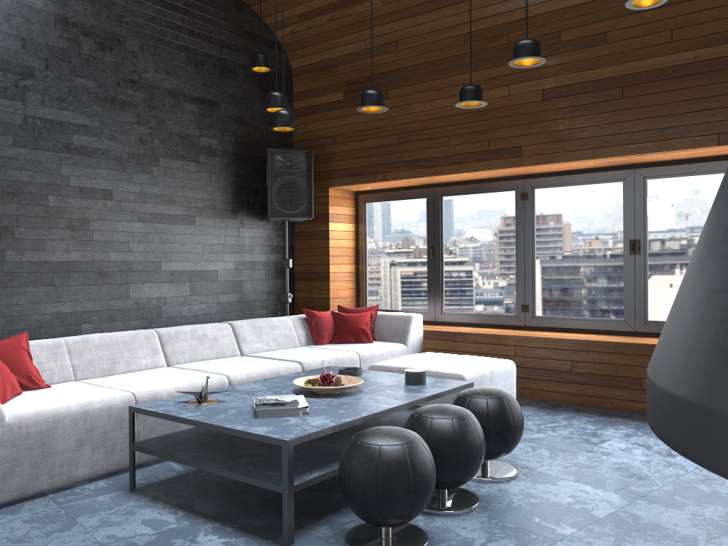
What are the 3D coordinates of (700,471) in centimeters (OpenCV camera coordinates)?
(182, 108, 349)

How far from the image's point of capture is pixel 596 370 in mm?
5066

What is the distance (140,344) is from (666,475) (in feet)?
11.0

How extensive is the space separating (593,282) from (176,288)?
368cm

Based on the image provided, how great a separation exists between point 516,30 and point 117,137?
3469 millimetres

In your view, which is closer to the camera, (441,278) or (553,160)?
(553,160)

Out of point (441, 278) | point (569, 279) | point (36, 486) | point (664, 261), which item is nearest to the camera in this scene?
point (36, 486)

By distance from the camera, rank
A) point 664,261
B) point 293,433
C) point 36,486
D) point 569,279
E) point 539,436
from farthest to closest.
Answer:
point 569,279 → point 664,261 → point 539,436 → point 36,486 → point 293,433

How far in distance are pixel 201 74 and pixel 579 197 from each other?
3.63 meters

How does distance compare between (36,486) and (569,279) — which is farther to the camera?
(569,279)

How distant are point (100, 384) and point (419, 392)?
1.91m

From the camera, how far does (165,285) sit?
570 centimetres

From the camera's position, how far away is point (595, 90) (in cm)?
504

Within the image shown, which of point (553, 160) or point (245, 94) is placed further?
point (245, 94)

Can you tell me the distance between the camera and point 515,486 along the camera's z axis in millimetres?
3290

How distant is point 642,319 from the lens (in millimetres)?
5282

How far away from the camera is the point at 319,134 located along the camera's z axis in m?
6.78

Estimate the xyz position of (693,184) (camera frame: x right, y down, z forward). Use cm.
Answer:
(259, -70, 505)

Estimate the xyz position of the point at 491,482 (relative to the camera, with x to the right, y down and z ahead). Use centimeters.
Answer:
(66, 109, 335)

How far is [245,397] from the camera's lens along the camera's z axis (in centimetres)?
347

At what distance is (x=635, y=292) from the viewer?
5.31 metres

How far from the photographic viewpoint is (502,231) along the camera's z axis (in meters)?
6.04

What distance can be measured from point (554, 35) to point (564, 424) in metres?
3.09
